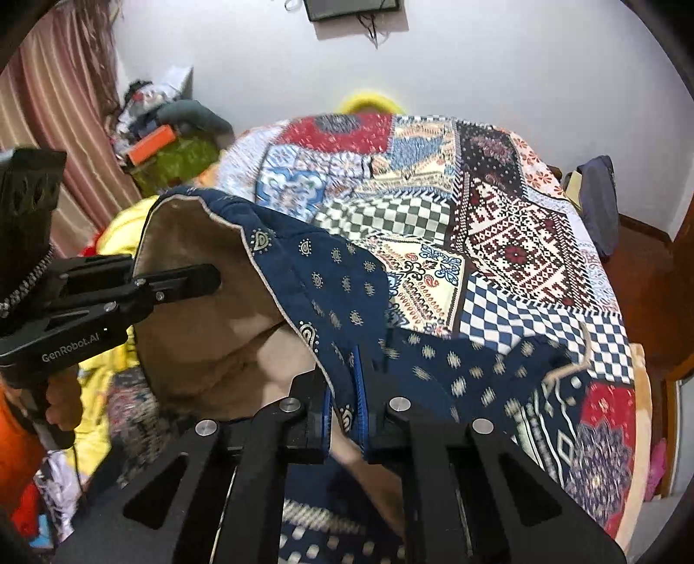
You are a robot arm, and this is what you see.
Find the distance between the bedspread at (499, 243) and the camera. In centimeters, please.
33
camera to the point at (189, 179) distance pls
In centimeters, please.
125
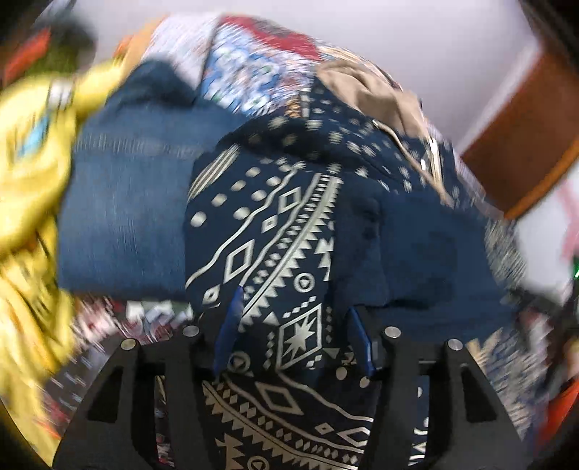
Find the distance between the point at (228, 97) and the camera. In centimeters, please.
27
camera to the hoodie at (282, 231) distance pls
In centimeters, please.
14
